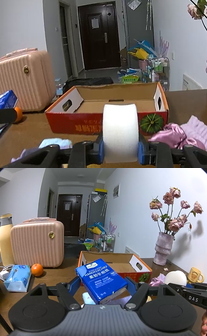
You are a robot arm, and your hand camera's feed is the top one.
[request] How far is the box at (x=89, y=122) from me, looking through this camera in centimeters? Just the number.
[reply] 38
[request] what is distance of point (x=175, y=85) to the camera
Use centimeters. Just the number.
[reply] 174
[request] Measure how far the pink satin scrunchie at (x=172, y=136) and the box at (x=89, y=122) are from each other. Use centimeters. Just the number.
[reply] 21
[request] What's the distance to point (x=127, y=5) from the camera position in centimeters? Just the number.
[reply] 273
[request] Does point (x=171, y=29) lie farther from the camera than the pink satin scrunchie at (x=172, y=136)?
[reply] Yes.
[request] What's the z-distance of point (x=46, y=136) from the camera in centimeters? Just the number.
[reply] 42
